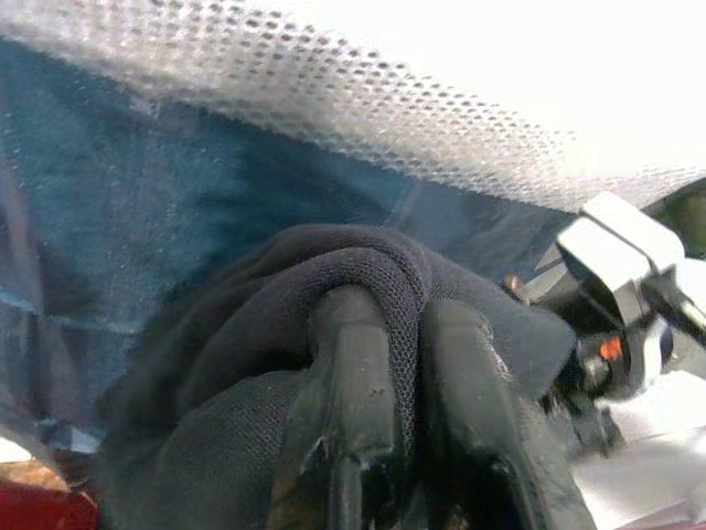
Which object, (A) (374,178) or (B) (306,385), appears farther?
(A) (374,178)

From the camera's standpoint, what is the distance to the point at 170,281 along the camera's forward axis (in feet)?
0.917

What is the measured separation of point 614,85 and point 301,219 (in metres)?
0.173

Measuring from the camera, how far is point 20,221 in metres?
0.236

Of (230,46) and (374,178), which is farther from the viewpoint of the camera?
(374,178)

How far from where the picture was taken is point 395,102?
0.203 m

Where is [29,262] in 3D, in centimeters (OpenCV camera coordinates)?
(-18.7, -0.2, 25.6)

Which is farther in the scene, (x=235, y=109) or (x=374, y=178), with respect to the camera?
(x=374, y=178)

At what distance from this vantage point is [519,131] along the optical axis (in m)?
0.226

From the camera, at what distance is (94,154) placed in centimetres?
21.2

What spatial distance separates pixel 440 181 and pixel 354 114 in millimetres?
73

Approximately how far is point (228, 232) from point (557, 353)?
0.622 feet

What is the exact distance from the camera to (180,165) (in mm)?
223

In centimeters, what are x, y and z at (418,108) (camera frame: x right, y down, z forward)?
(2.8, -7.2, 20.8)

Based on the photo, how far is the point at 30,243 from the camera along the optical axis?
0.808 feet

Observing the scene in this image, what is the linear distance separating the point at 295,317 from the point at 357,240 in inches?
0.92

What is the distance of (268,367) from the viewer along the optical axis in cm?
11.2
